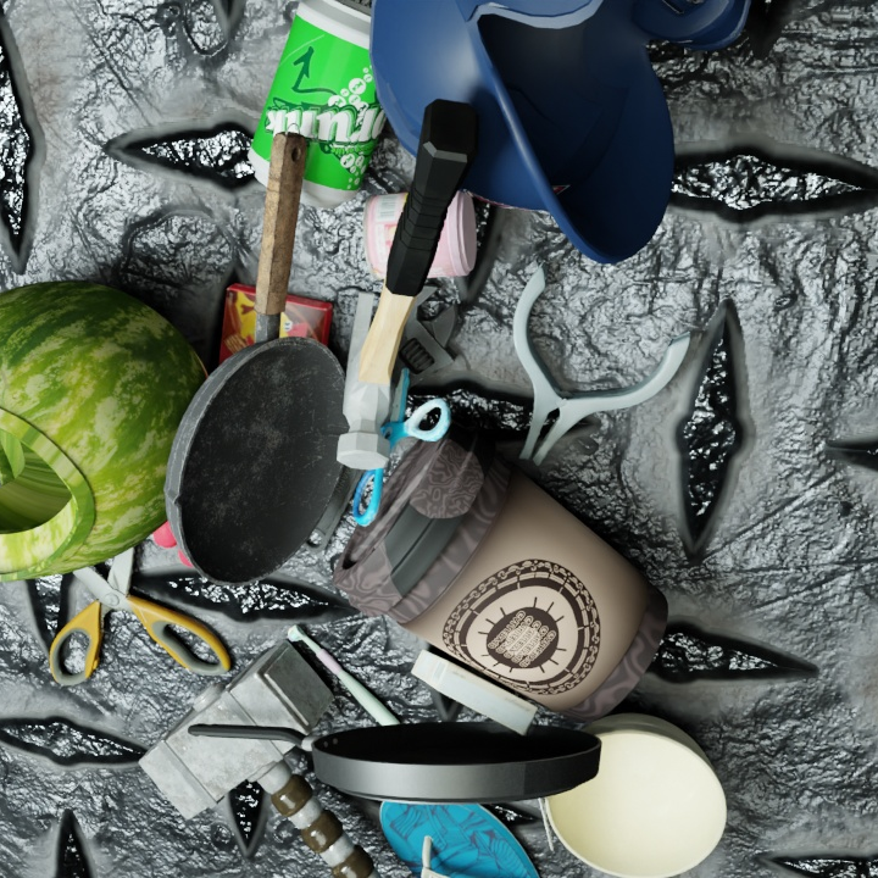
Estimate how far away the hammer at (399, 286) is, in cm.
76.0
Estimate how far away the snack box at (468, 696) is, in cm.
94.5
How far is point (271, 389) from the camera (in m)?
0.824
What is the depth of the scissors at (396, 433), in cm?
88.6
